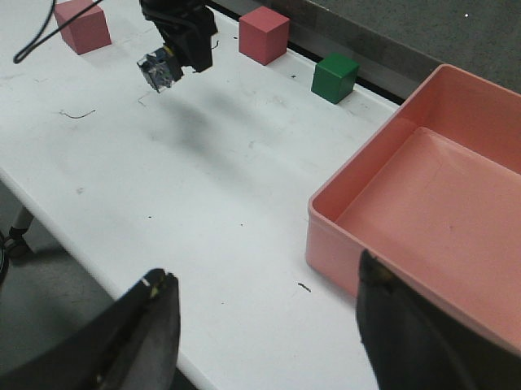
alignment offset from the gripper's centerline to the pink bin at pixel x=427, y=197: right 21cm, down 12cm
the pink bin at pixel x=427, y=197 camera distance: 51cm
